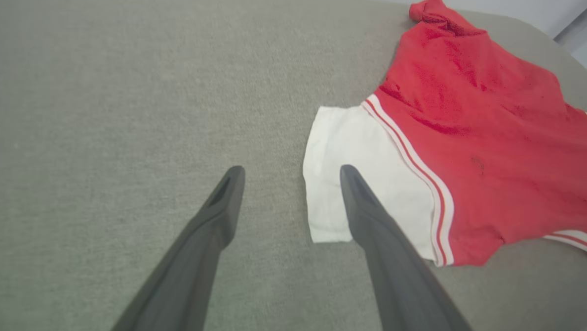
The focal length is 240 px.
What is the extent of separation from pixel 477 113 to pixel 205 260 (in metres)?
0.29

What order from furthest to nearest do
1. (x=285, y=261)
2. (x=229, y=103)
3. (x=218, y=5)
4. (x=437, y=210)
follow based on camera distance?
(x=218, y=5) → (x=229, y=103) → (x=437, y=210) → (x=285, y=261)

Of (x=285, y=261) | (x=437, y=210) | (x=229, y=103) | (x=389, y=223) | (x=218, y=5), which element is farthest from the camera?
(x=218, y=5)

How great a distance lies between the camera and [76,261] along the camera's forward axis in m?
0.15

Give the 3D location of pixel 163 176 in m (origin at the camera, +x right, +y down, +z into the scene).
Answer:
(-0.098, 0.008, 0.182)

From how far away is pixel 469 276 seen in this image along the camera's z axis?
0.634ft

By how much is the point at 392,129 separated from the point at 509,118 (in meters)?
0.14

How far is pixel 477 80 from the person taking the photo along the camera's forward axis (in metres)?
0.27

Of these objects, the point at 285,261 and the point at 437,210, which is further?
the point at 437,210

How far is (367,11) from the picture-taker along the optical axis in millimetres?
355

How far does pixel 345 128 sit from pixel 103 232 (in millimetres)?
201

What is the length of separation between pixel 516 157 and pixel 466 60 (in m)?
0.13

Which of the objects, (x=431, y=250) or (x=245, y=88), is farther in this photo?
(x=245, y=88)

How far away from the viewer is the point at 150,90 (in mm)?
217

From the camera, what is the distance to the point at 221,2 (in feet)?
1.04

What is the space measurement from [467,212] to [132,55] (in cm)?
34.6

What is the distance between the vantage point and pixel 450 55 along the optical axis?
27.8 cm

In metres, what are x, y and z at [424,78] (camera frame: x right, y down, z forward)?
(0.146, -0.097, 0.259)

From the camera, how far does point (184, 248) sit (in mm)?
67

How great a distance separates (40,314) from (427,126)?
328mm

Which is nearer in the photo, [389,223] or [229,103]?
[389,223]

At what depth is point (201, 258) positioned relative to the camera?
2.61 inches

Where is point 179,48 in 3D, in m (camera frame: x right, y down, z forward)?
(-0.121, -0.125, 0.251)
